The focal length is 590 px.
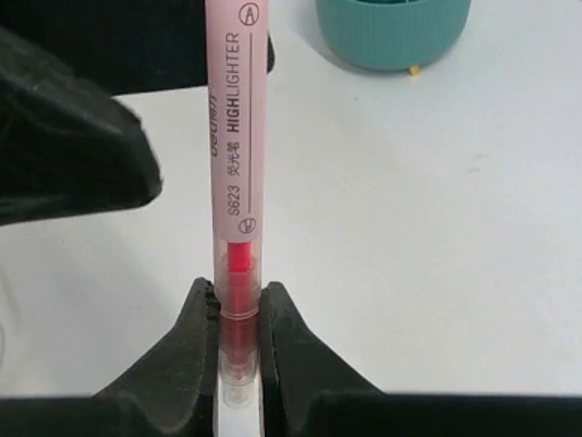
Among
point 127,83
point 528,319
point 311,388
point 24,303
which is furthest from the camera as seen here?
point 24,303

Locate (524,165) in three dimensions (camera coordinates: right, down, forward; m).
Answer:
(0.196, -0.045, 0.508)

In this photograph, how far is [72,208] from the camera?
3.55 inches

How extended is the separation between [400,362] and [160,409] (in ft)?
1.240

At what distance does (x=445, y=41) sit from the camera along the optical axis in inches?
21.63

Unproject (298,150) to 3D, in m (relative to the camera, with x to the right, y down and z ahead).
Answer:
(0.006, -0.062, 0.541)

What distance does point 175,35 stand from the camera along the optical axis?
4.55 inches

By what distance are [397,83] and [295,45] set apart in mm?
118

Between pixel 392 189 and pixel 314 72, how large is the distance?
160 millimetres

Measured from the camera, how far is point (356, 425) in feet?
0.114

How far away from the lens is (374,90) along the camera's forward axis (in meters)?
0.571

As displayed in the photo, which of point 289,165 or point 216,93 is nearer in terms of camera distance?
point 216,93

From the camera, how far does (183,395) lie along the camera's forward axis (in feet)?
0.254

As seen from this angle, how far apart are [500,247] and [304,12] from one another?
1.101 feet

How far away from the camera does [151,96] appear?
23.56 inches

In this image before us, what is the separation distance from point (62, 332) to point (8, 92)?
43.1 cm

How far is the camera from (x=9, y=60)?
7.9 centimetres

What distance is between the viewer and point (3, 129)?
0.083m

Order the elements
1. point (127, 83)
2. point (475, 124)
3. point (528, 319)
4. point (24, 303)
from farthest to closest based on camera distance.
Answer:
point (475, 124) → point (24, 303) → point (528, 319) → point (127, 83)

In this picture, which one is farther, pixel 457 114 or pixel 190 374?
pixel 457 114

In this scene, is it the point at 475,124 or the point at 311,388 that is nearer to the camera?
the point at 311,388

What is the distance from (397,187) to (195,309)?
40.6 cm

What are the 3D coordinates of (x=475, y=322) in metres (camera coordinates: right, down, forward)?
(0.133, 0.076, 0.440)
